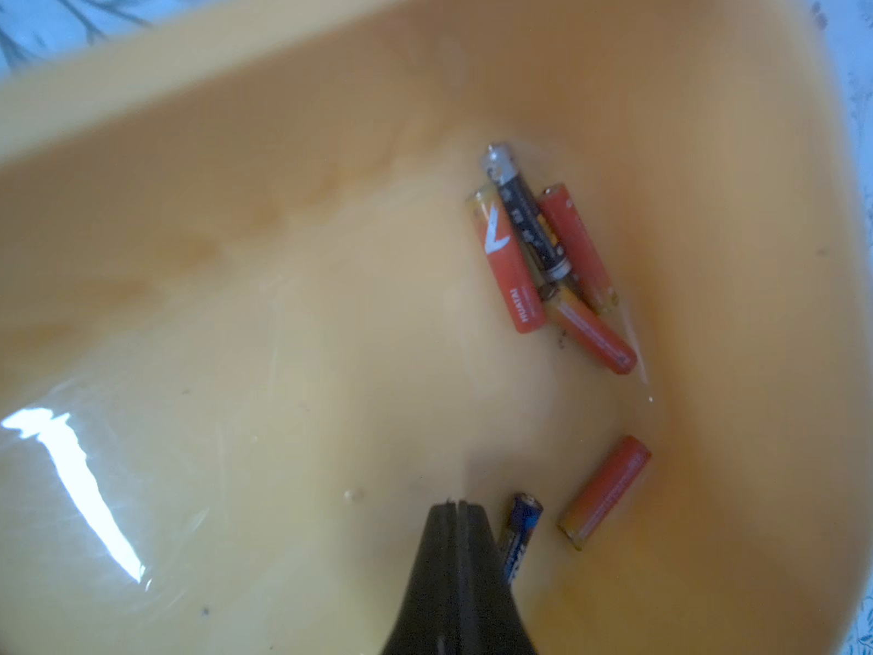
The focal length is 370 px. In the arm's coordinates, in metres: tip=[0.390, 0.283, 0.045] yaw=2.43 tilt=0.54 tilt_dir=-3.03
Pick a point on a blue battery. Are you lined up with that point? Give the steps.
Blue battery: at (524, 514)
Where the gripper would land: (432, 486)
Gap right in the picture ≈ 0.031 m
Gap up in the picture ≈ -0.013 m
Picture right, in the arm's axes = (cos(yaw), sin(yaw)) = (cos(2.43), sin(2.43)) = (-0.757, 0.653)
Picture up, in the arm's axes = (-sin(yaw), cos(yaw)) = (-0.653, -0.757)
Move = gap right × picture right + gap up × picture up = 0.031 × (-0.757, 0.653) + (-0.013) × (-0.653, -0.757) = (-0.015, 0.030) m
Target = tip + move = (0.390, 0.283) + (-0.015, 0.030) = (0.375, 0.313) m
Length of the move = √((-0.015)² + 0.030²) = 0.034 m
Lined up (within 0.02 m)? 0.034 ≥ 0.02, so no
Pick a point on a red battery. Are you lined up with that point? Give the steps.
Red battery: at (620, 470)
Where the gripper would land: (432, 486)
Gap right in the picture ≈ 0.069 m
Gap up in the picture ≈ -0.004 m
Picture right, in the arm's axes = (cos(yaw), sin(yaw)) = (cos(2.43), sin(2.43)) = (-0.757, 0.653)
Picture up, in the arm's axes = (-sin(yaw), cos(yaw)) = (-0.653, -0.757)
Move = gap right × picture right + gap up × picture up = 0.069 × (-0.757, 0.653) + (-0.004) × (-0.653, -0.757) = (-0.050, 0.048) m
Target = tip + move = (0.390, 0.283) + (-0.050, 0.048) = (0.340, 0.331) m
Length of the move = √((-0.050)² + 0.048²) = 0.069 m
Lined up (within 0.02 m)? 0.069 ≥ 0.02, so no
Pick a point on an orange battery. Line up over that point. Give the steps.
Orange battery: at (502, 250)
Where the gripper would land: (432, 486)
Gap right in the picture ≈ 0.018 m
Gap up in the picture ≈ 0.067 m
Picture right, in the arm's axes = (cos(yaw), sin(yaw)) = (cos(2.43), sin(2.43)) = (-0.757, 0.653)
Picture up, in the arm's axes = (-sin(yaw), cos(yaw)) = (-0.653, -0.757)
Move = gap right × picture right + gap up × picture up = 0.018 × (-0.757, 0.653) + 0.067 × (-0.653, -0.757) = (-0.057, -0.039) m
Target = tip + move = (0.390, 0.283) + (-0.057, -0.039) = (0.333, 0.244) m
Length of the move = √((-0.057)² + (-0.039)²) = 0.069 m
Lined up already (within 0.02 m)? 0.069 ≥ 0.02, so no
